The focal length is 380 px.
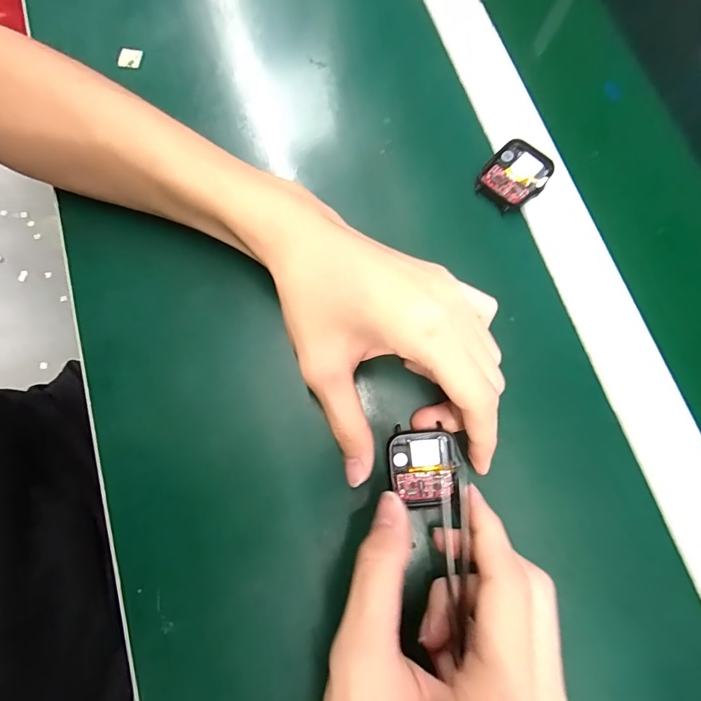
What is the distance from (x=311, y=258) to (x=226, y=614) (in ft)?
0.650

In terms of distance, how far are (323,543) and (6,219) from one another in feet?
4.556

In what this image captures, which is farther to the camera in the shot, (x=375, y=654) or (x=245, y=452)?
(x=245, y=452)

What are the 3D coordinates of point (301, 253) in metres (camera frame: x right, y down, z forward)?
(-0.025, -0.050, 0.197)

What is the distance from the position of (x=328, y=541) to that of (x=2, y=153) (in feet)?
1.001

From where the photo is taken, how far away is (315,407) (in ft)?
0.840

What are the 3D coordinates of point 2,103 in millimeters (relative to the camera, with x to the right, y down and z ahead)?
(-188, -134, 207)

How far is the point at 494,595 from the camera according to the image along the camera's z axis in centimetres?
15.4

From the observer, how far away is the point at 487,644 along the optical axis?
14.3cm

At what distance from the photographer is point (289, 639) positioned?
0.668 ft

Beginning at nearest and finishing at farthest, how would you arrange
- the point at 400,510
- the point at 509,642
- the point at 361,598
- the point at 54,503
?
1. the point at 509,642
2. the point at 361,598
3. the point at 400,510
4. the point at 54,503

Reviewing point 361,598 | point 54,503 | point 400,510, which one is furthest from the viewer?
point 54,503

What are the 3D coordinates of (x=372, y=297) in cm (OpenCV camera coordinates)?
(1.1, -2.5, 18.3)

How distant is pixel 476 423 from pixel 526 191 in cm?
16.3

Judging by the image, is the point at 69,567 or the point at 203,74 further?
the point at 69,567

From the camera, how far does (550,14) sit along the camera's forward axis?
69.7cm

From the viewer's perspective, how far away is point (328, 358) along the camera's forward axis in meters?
0.189

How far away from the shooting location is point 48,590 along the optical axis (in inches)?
12.02

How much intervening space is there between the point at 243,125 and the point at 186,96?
0.163 feet

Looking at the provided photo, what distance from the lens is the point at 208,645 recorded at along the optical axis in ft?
0.666

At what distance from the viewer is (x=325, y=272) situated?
193 millimetres

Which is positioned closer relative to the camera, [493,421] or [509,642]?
[509,642]

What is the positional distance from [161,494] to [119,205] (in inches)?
7.20
